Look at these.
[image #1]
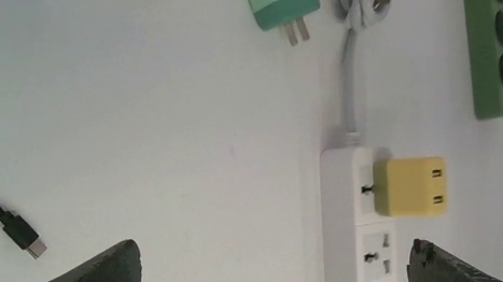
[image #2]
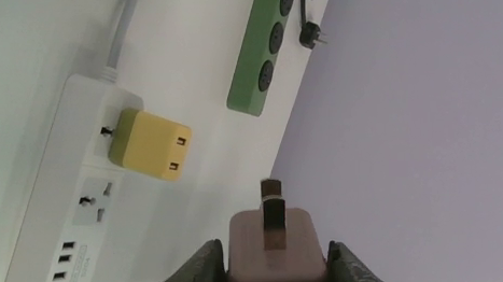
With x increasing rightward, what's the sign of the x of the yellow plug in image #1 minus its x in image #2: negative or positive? positive
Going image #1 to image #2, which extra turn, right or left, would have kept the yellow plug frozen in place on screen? left
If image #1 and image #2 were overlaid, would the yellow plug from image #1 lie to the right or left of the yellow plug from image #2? right
